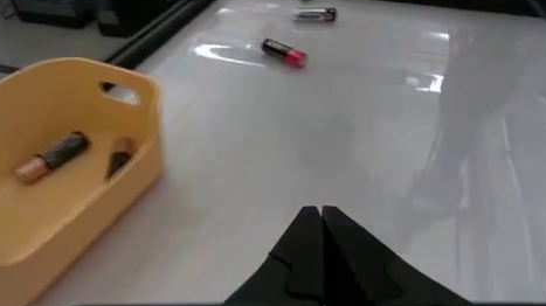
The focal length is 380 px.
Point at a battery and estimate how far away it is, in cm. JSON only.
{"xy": [276, 49], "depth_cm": 36.6}
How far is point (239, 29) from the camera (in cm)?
42.0
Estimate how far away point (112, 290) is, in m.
0.192
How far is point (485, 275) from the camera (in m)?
0.198
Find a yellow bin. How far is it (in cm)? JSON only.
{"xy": [14, 230], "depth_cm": 21.6}
